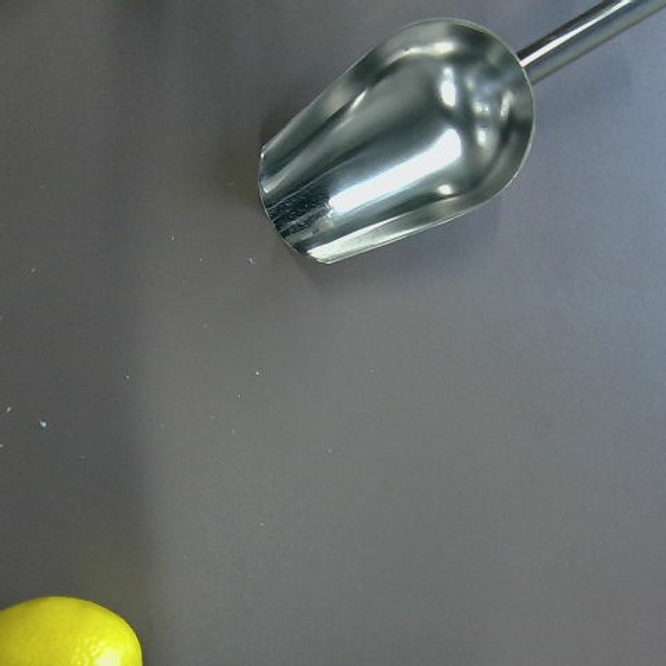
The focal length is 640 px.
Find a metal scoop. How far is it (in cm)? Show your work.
Position in the image: (403, 140)
Opposite edges: (400, 31), (520, 169)
Size in the image = √((520 - 400)² + (169 - 31)²) = 183 px
True size ≈ 9.2 cm
Depth = focal length · true size / size in the image = 640 · 9.2 / 183 = 32.2 cm
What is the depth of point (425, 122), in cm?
33.5
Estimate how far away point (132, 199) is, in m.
0.345
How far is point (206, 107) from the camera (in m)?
0.347
